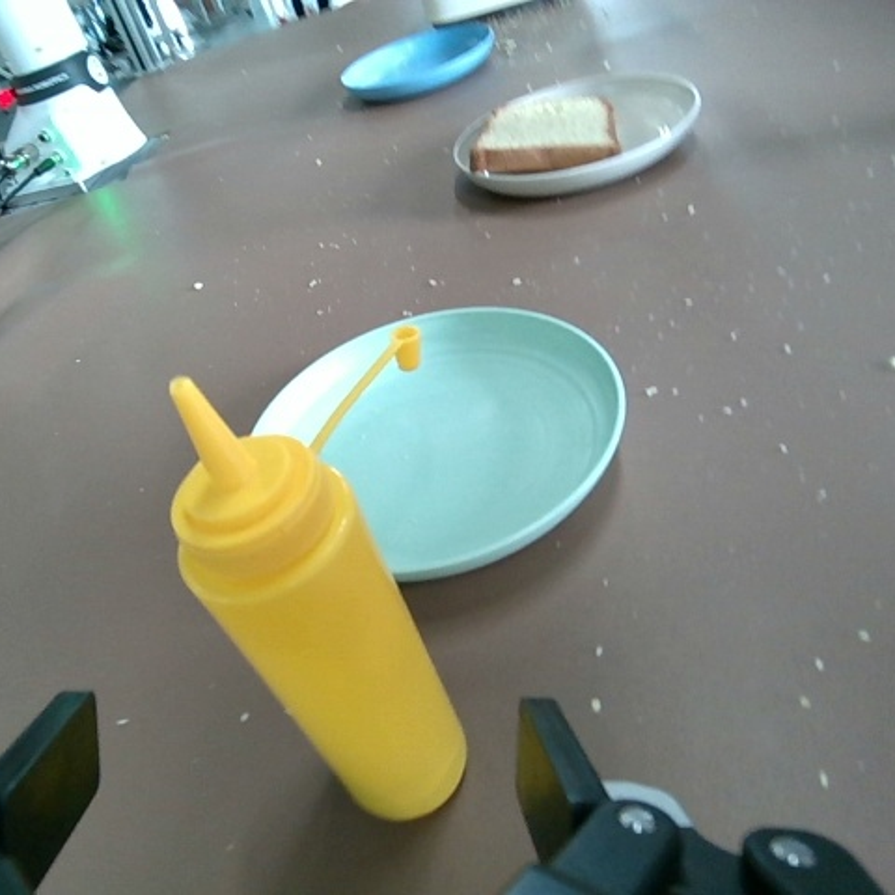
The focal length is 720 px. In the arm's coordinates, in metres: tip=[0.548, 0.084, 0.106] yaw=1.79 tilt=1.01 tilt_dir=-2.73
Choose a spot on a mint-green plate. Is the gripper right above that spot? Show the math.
Mint-green plate: pixel (467, 452)
Where the gripper would land: (434, 883)
Error right in the image ≈ 0.037 m
Error up in the image ≈ 0.200 m
Image right, in the arm's axes = (cos(yaw), sin(yaw)) = (cos(1.79), sin(1.79)) = (-0.217, 0.976)
Image up, in the arm's axes = (-sin(yaw), cos(yaw)) = (-0.976, -0.217)
Move = error right · image right + error up · image up = 0.037 · (-0.217, 0.976) + 0.200 · (-0.976, -0.217) = (-0.203, -0.007) m
New position = tip + move = (0.548, 0.084) + (-0.203, -0.007) = (0.345, 0.077) m
Distance to move = √((-0.203)² + (-0.007)²) = 0.203 m
Lined up (within 0.02 m)? 0.203 ≥ 0.02, so no
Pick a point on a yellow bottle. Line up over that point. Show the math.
Yellow bottle: pixel (280, 558)
Where the gripper would land: (434, 883)
Error right in the image ≈ 0.001 m
Error up in the image ≈ 0.022 m
Image right, in the arm's axes = (cos(yaw), sin(yaw)) = (cos(1.79), sin(1.79)) = (-0.217, 0.976)
Image up, in the arm's axes = (-sin(yaw), cos(yaw)) = (-0.976, -0.217)
Move = error right · image right + error up · image up = 0.001 · (-0.217, 0.976) + 0.022 · (-0.976, -0.217) = (-0.022, -0.004) m
New position = tip + move = (0.548, 0.084) + (-0.022, -0.004) = (0.526, 0.080) m
Distance to move = √((-0.022)² + (-0.004)²) = 0.022 m
Lined up already (within 0.02 m)? 0.022 ≥ 0.02, so no
